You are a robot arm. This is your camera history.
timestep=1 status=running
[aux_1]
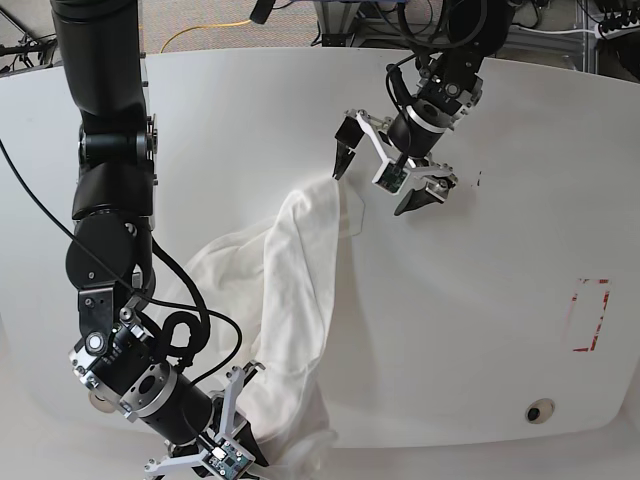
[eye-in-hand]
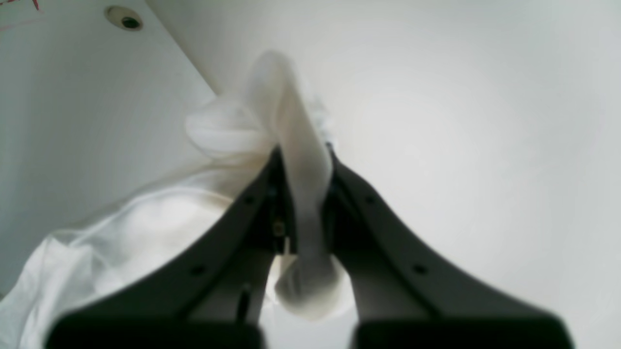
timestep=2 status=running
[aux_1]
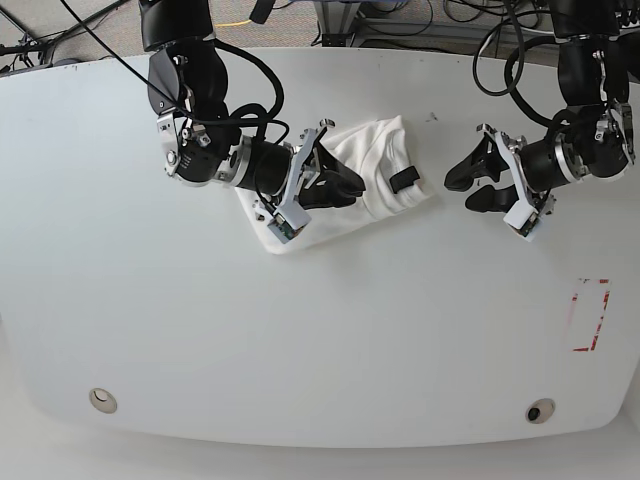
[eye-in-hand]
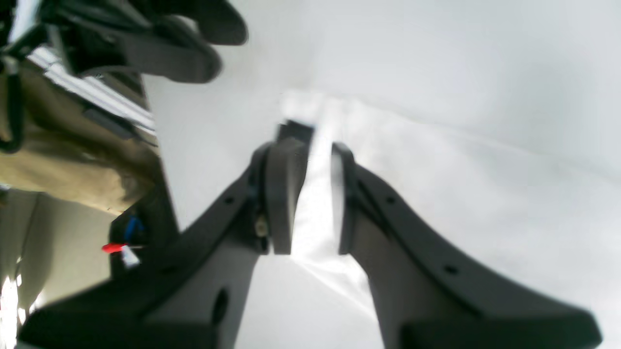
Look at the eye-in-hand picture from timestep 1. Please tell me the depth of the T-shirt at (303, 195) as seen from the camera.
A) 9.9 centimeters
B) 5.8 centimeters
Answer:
A) 9.9 centimeters
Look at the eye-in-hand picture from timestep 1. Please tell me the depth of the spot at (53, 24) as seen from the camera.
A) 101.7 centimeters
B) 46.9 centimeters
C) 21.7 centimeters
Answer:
B) 46.9 centimeters
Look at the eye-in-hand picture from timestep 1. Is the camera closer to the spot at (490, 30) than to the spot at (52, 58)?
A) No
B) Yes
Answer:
B) Yes
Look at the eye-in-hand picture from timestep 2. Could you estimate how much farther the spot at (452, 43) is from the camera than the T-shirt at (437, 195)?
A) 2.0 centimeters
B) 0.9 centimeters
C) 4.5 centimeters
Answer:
C) 4.5 centimeters
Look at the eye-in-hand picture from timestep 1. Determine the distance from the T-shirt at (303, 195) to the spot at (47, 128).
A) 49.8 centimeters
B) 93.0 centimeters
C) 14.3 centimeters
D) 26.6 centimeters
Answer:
A) 49.8 centimeters
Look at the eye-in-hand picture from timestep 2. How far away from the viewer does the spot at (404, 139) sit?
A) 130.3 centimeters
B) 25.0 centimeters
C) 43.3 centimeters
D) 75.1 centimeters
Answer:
B) 25.0 centimeters
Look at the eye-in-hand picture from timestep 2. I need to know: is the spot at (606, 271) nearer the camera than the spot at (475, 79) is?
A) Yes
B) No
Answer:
A) Yes
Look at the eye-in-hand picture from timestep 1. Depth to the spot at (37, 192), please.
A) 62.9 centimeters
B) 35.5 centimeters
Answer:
B) 35.5 centimeters
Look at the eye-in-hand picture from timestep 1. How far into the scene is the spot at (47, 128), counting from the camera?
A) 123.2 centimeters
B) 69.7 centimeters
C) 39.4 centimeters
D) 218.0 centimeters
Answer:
C) 39.4 centimeters
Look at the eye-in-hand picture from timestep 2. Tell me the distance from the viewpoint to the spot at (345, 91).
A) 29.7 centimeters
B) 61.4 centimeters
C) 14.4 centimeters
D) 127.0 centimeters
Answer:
A) 29.7 centimeters
